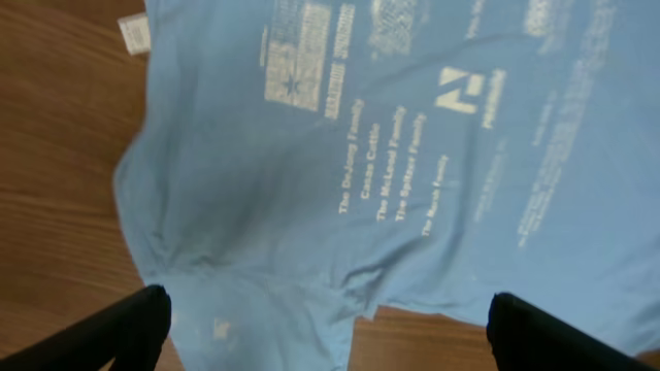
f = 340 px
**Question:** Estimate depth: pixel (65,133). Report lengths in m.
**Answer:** 0.301 m

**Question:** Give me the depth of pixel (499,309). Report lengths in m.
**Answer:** 0.091 m

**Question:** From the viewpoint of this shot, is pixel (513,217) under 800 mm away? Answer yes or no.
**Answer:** yes

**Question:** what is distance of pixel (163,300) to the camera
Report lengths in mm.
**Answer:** 93 mm

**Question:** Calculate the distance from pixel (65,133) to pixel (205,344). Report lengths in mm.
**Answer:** 251 mm

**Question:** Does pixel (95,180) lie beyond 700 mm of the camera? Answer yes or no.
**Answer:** no

